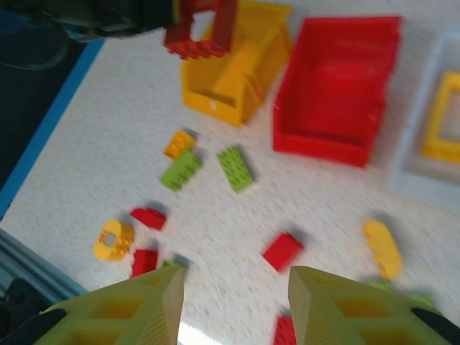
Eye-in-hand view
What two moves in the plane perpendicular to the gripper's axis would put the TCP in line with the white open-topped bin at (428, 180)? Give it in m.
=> Move the gripper 0.20 metres right and 0.06 metres down.
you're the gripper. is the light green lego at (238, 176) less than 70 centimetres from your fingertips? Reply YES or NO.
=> YES
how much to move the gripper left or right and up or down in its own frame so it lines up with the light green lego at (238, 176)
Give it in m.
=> To center the light green lego at (238, 176) on the tool axis, the gripper moves 0.01 metres right and 0.10 metres down.
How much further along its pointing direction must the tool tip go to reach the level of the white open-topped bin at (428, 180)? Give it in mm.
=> Roughly 189 millimetres ahead of the tips.
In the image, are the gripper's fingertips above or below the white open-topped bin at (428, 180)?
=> The gripper's fingertips appear below the white open-topped bin at (428, 180) in the image.
